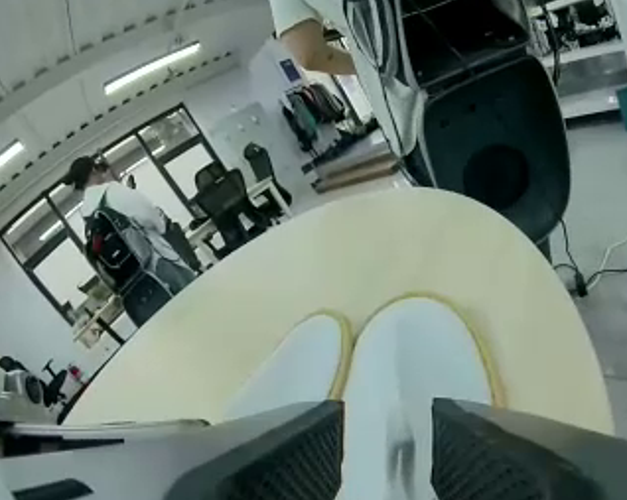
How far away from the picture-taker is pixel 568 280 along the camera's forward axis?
2.892 ft

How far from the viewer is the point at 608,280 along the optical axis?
758mm

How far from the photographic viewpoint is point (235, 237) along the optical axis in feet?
8.854

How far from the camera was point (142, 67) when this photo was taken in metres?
2.834

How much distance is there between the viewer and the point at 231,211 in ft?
8.724

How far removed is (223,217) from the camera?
2.621m

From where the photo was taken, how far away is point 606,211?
3.243ft

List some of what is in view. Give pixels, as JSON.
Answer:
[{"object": "black speaker", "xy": [448, 14]}]

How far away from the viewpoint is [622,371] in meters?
0.528

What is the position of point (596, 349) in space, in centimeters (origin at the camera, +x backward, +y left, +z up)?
(-63.2, -84.7, -31.6)
